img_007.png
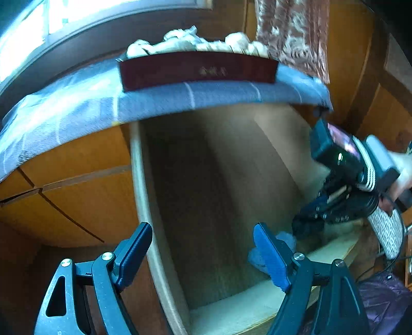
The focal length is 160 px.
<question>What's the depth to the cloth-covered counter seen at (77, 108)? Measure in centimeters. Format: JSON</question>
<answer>{"value_cm": 17.5}</answer>
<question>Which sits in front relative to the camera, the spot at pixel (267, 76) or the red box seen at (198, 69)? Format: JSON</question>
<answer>{"value": "red box seen at (198, 69)"}</answer>
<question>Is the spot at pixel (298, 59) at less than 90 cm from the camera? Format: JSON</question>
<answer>{"value": true}</answer>
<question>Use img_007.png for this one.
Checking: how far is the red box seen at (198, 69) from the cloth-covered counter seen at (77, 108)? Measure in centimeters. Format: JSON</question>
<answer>{"value_cm": 20.2}</answer>
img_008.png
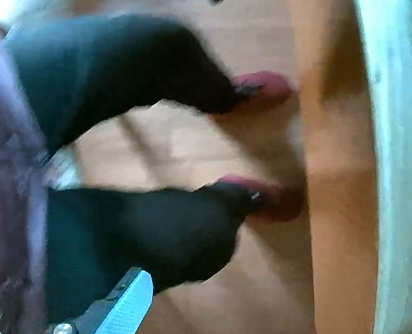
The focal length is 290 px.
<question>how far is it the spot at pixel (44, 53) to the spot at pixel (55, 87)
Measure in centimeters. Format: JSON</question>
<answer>{"value_cm": 4.4}</answer>
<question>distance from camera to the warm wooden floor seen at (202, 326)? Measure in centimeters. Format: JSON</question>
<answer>{"value_cm": 81.7}</answer>
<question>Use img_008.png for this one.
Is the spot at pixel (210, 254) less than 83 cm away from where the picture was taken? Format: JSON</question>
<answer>{"value": true}</answer>
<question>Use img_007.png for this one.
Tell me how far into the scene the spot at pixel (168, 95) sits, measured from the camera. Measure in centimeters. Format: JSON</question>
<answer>{"value_cm": 19.7}</answer>
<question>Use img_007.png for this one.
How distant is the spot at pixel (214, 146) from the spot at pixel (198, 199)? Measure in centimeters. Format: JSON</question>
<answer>{"value_cm": 13.8}</answer>
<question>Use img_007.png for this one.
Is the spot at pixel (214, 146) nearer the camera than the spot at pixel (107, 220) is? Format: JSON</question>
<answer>{"value": true}</answer>
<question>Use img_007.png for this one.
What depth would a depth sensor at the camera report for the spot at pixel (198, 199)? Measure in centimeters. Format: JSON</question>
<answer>{"value_cm": 29.5}</answer>
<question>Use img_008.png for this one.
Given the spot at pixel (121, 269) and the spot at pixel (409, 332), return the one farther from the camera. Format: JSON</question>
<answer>{"value": "spot at pixel (121, 269)"}</answer>
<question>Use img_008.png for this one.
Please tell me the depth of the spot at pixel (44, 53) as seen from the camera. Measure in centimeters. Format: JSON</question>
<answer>{"value_cm": 27.2}</answer>
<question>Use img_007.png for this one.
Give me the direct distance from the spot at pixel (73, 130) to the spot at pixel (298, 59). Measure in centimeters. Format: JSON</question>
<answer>{"value_cm": 69.6}</answer>
